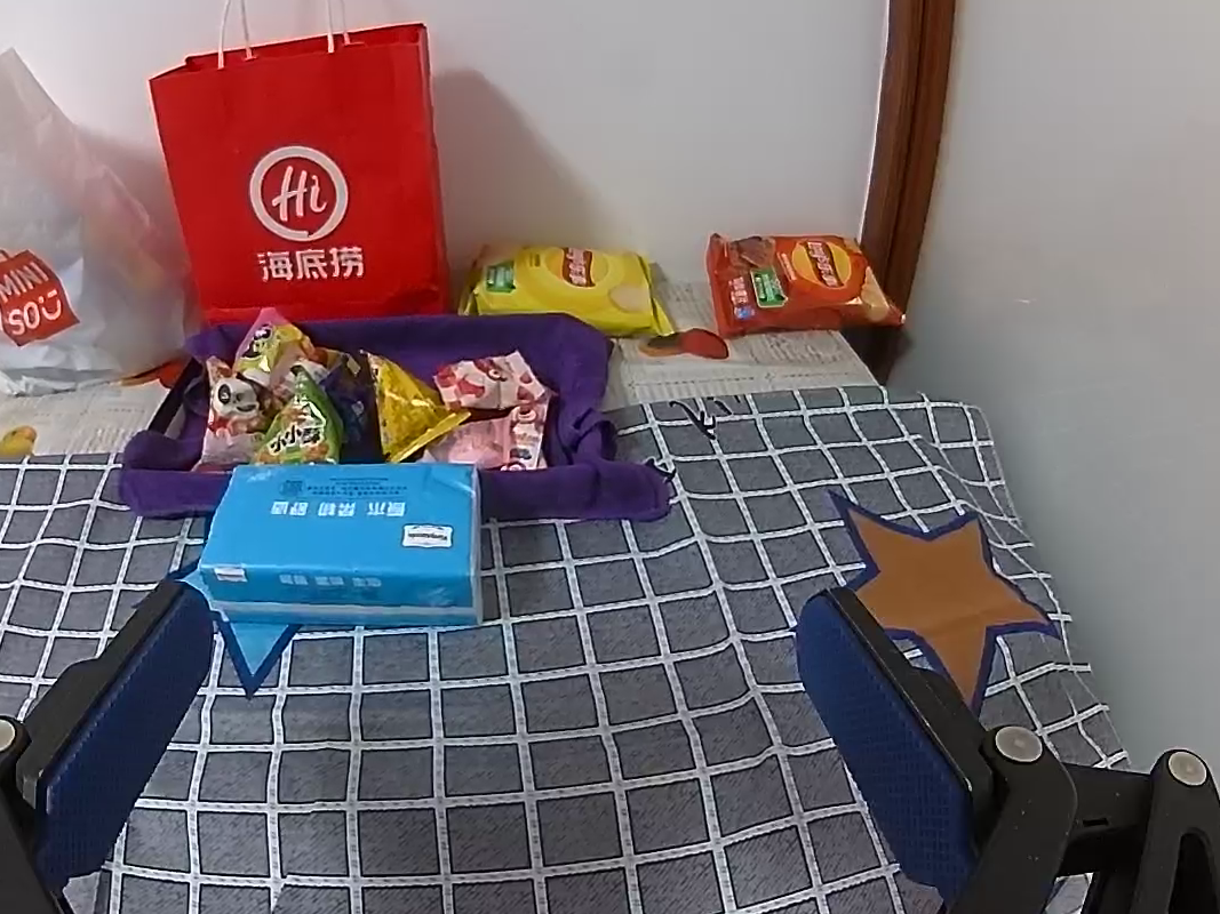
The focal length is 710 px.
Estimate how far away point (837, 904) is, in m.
0.235
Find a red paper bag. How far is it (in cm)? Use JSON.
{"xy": [297, 150], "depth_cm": 52.4}
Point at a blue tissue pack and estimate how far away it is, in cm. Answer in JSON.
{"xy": [310, 542], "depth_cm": 36.8}
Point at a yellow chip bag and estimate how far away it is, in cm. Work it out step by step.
Pixel: (603, 289)
Edges: (470, 282), (655, 297)
Apparent size = √((655 - 470)² + (297 - 282)²) = 186 px
Physical size ≈ 17.1 cm
Distance from the camera = focal length · physical size / apparent size = 710 · 17.1 / 186 = 65.3 cm
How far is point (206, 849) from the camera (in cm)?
26.8
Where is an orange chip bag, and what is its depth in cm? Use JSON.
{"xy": [767, 279], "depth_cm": 64.3}
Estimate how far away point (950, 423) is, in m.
0.522
